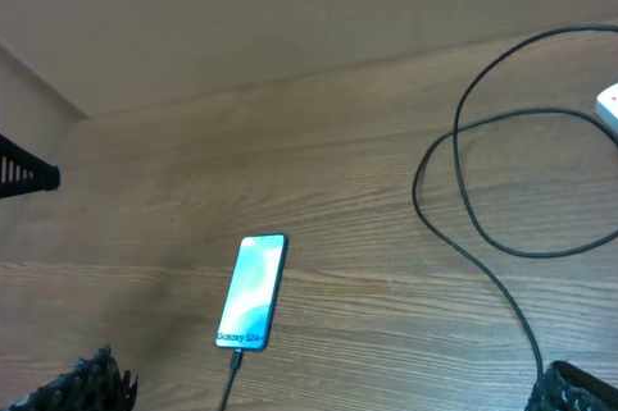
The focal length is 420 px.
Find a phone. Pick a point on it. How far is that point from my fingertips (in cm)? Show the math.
Where the fingertips would meet: pixel (340, 381), depth ≈ 9.5 cm
Phone: pixel (244, 332), depth ≈ 52.2 cm
Ahead = object depth - fingertip depth = 52.2 - 9.5 = 42.7 cm
Right of the fingertips ≈ -12.1 cm
Down from the fingertips ≈ 9.6 cm
Distance = √(ahead² + right² + down²) = √(42.7² + (-12.1)² + 9.6²) = 45.4 cm
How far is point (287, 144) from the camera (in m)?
0.671
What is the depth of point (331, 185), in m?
0.594
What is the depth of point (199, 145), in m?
0.763
